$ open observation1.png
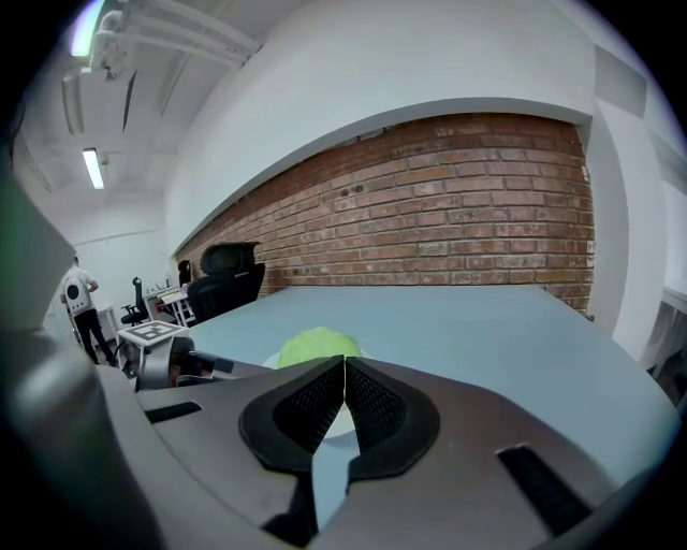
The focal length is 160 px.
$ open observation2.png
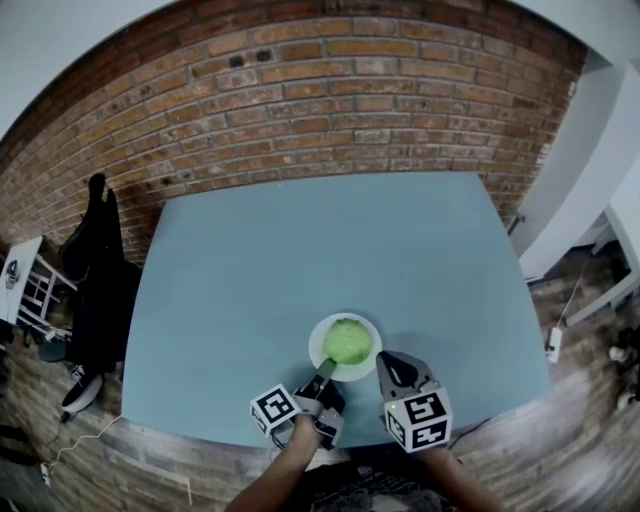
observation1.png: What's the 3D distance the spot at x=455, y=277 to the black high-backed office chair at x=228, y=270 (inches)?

The segment joining the spot at x=455, y=277 and the black high-backed office chair at x=228, y=270 has a length of 39 inches.

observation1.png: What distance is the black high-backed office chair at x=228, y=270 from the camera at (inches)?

The camera sees the black high-backed office chair at x=228, y=270 at a depth of 27 inches.

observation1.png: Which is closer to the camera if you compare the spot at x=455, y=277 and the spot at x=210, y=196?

In the comparison between the spot at x=455, y=277 and the spot at x=210, y=196, the closer to the camera is the spot at x=455, y=277.

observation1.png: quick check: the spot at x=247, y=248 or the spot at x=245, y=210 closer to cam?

Of the two, the spot at x=247, y=248 and the spot at x=245, y=210, the one nearest the camera is the spot at x=247, y=248.

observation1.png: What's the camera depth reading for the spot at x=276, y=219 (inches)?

Along the camera's viewing axis, the spot at x=276, y=219 is 36 inches out.

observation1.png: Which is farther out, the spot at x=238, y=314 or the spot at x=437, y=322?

Of the spot at x=238, y=314 and the spot at x=437, y=322, the one farther from the camera is the spot at x=238, y=314.

